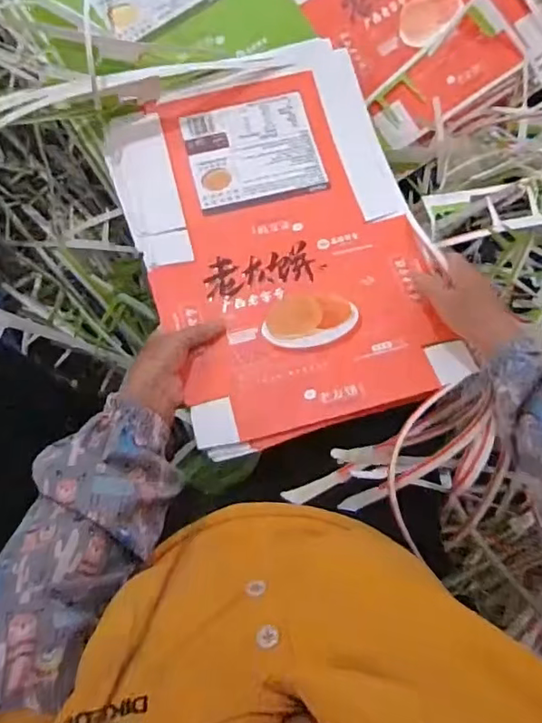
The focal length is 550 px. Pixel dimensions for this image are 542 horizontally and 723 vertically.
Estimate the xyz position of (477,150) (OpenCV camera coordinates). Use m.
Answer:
(0.289, -0.295, 0.775)

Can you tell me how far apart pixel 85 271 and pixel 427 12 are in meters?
0.591

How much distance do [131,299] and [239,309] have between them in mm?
240

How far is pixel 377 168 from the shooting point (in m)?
0.682

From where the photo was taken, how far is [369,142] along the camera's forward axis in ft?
2.281

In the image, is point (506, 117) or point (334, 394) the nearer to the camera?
point (334, 394)

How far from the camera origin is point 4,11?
0.711 metres

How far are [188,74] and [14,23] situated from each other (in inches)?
9.17

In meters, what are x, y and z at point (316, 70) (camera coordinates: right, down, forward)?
(0.060, -0.379, 0.720)

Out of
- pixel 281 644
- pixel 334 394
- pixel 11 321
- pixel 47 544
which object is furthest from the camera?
pixel 11 321

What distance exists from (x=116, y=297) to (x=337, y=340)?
1.129ft

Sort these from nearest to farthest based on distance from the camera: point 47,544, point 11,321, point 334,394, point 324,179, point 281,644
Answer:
point 281,644, point 47,544, point 334,394, point 324,179, point 11,321

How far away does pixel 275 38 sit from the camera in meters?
0.737

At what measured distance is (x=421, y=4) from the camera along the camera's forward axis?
762mm

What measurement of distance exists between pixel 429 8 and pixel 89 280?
0.599 m

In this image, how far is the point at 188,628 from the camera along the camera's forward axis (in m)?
0.305

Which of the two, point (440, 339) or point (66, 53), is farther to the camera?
point (66, 53)

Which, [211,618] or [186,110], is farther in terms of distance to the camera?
[186,110]

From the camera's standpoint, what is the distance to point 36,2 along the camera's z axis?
2.314 ft

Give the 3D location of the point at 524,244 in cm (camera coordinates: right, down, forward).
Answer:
(31.4, -14.6, 68.6)

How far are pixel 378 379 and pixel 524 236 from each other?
29.2 cm

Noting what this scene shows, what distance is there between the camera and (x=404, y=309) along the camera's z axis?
1.950 feet

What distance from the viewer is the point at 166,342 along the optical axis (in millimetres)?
574
